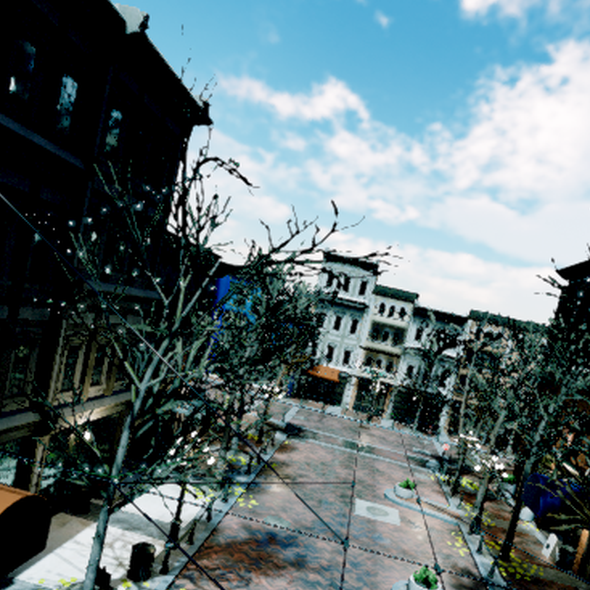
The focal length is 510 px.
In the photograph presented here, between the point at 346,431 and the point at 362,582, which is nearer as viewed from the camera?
the point at 362,582

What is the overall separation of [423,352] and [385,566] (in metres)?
30.0

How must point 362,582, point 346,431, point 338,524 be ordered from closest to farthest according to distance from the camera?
1. point 362,582
2. point 338,524
3. point 346,431

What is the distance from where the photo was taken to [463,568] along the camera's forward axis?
18041mm

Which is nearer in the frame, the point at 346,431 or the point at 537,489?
the point at 537,489

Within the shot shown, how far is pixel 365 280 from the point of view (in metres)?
49.1

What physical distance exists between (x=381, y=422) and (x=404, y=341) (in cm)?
805

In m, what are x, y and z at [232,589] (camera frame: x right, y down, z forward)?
(-1.77, 8.46, 13.70)

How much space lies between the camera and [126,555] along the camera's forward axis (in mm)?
14197

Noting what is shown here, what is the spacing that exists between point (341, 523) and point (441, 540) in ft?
14.5

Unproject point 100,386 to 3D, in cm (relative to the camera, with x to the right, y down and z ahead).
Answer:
(-639, 320, 1717)

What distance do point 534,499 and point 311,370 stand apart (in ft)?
103

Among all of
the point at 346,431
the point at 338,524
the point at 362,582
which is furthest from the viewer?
the point at 346,431

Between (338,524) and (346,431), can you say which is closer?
(338,524)

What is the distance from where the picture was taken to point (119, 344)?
58.2 ft

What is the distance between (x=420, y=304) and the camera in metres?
47.5

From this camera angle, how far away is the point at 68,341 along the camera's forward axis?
1494 centimetres

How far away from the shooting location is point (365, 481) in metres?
26.6

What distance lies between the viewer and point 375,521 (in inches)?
828

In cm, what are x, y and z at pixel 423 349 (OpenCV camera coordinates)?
(1214, 547, 4712)

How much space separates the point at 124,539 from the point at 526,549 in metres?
17.1

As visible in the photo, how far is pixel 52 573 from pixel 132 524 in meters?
3.62

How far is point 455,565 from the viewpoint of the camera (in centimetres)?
1819
